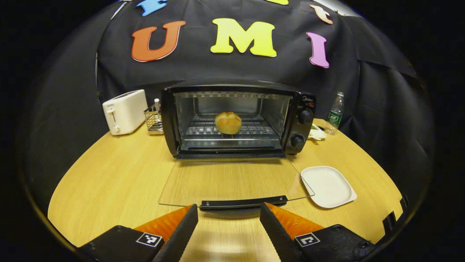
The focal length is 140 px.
Is the width of the food at (227,121) above 3.3 centimetres? Return a boolean.
true
